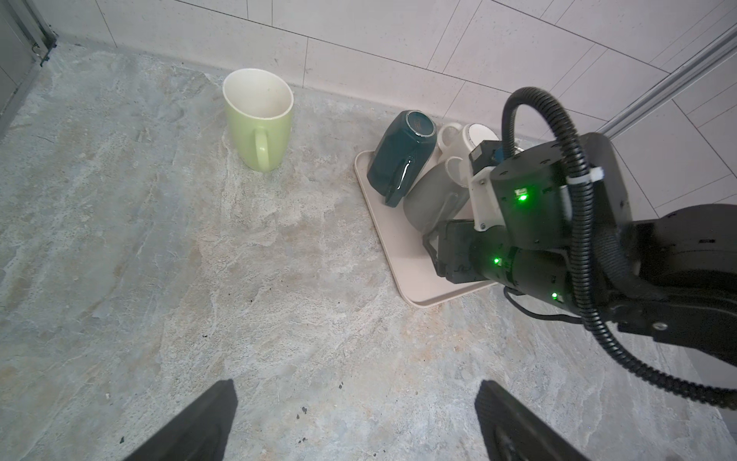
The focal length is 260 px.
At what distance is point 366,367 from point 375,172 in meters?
0.275

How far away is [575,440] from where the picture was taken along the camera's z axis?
1.183ft

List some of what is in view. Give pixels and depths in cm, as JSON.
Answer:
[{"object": "tray", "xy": [398, 259], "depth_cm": 39.6}]

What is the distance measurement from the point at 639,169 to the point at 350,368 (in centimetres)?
83.3

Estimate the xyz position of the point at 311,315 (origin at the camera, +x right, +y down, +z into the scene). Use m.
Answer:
(-0.058, 0.088, 0.326)

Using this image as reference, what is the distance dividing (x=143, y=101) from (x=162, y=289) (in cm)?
28.0

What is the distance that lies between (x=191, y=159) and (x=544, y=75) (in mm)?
701

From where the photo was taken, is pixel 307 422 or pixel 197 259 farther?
pixel 197 259

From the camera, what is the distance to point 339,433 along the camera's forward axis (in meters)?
0.285

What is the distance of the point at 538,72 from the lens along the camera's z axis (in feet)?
1.784

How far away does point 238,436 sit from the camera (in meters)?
0.259

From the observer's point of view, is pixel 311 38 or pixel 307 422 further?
pixel 311 38

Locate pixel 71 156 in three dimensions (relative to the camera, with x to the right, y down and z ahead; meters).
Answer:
(-0.358, -0.101, 0.321)

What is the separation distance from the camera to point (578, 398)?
0.390 meters

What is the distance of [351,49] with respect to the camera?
1.558 feet

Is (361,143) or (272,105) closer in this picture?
(272,105)

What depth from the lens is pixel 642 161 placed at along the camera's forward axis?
628 mm

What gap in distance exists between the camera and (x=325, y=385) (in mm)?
300
